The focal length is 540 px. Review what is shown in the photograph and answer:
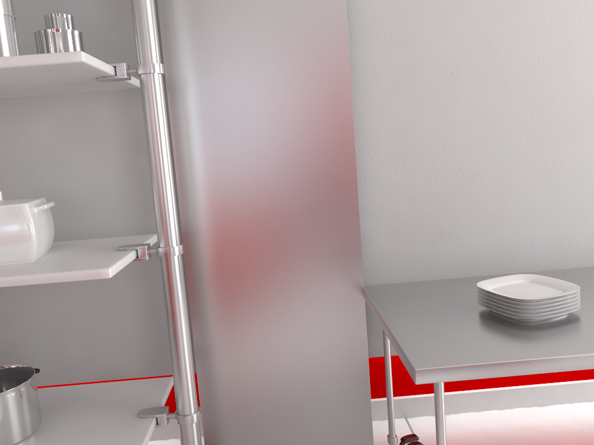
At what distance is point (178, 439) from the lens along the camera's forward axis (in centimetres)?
227

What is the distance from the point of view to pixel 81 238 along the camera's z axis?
6.11ft

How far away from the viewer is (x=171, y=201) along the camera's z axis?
1.53 metres

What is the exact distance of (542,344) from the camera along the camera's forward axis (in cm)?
125

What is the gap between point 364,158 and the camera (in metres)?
1.86

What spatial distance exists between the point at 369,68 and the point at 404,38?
0.51 ft

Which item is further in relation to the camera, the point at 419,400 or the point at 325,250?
the point at 419,400

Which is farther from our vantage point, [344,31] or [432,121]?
[432,121]

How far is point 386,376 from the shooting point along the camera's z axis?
6.12 ft

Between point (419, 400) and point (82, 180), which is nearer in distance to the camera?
point (82, 180)

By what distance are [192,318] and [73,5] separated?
43.6 inches

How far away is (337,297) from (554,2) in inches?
48.7

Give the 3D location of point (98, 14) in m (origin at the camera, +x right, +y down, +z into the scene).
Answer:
(-0.65, -0.68, 1.76)

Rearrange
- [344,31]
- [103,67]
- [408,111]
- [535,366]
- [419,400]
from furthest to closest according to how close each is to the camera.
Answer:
1. [419,400]
2. [408,111]
3. [344,31]
4. [103,67]
5. [535,366]

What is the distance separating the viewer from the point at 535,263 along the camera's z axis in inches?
76.4

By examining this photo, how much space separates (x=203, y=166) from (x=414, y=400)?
134 cm

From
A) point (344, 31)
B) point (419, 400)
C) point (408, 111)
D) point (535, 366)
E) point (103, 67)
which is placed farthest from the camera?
point (419, 400)

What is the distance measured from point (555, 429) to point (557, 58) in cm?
141

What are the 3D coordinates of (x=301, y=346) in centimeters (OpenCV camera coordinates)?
(2, 43, 187)

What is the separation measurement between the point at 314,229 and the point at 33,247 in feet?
2.80

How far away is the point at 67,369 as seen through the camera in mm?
1925

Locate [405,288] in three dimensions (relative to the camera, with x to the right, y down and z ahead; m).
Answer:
(0.36, 0.22, 1.81)

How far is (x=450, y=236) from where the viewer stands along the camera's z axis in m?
1.91
